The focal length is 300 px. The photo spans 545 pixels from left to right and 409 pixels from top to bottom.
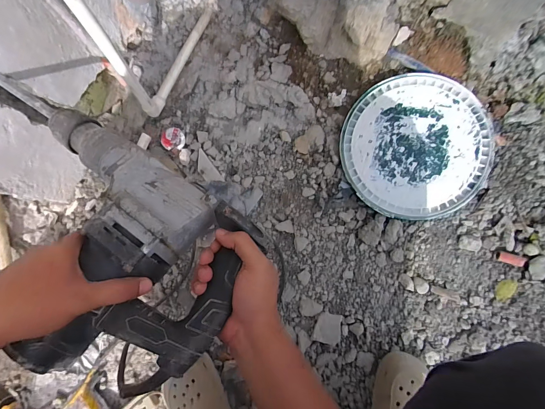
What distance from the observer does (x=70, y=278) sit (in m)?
0.276

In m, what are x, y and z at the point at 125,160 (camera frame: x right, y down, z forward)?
(-0.179, -0.053, 0.365)

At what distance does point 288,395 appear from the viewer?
0.946 feet

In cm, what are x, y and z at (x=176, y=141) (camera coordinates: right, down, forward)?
(-22.0, -14.4, 68.6)

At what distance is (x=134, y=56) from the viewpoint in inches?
26.57

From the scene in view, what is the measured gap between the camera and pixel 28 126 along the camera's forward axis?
519mm

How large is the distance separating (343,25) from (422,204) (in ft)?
1.318

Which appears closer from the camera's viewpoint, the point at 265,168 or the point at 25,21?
the point at 25,21

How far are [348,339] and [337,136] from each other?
429mm

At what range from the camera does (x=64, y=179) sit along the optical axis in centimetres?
64.2

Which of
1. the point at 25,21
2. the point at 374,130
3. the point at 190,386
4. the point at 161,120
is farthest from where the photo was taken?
the point at 161,120

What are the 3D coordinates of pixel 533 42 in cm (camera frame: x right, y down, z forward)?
(55.5, -34.5, 63.7)

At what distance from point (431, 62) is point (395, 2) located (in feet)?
0.473

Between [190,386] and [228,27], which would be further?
[228,27]

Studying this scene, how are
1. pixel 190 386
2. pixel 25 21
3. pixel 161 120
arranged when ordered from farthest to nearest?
pixel 161 120
pixel 190 386
pixel 25 21

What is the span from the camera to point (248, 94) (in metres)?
0.681

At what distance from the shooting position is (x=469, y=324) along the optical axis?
598 mm

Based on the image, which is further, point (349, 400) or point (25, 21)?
point (349, 400)

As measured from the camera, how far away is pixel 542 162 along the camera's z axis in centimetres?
61.0

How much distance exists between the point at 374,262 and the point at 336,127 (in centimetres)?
30.8

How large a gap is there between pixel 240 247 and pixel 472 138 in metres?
0.561

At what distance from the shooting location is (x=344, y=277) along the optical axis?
24.95 inches

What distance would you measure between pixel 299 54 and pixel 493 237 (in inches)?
22.35
